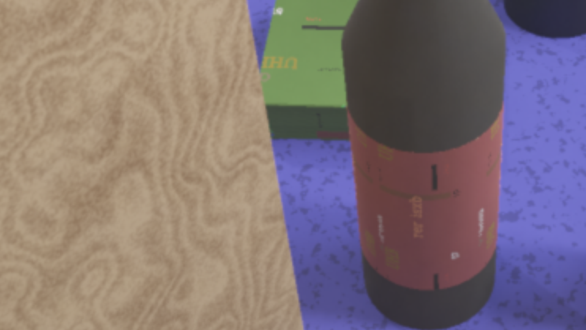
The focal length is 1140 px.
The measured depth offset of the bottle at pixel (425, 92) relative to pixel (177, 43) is 15.4 cm.
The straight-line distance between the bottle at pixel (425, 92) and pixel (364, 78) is 2.9 cm.
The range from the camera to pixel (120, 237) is 36.5 cm.
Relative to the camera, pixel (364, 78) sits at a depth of 50.6 cm.
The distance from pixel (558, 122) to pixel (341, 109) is 14.1 cm.
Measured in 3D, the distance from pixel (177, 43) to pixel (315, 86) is 38.6 cm.
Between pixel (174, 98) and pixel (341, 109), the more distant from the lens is pixel (341, 109).
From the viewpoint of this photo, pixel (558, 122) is 72.6 cm away.
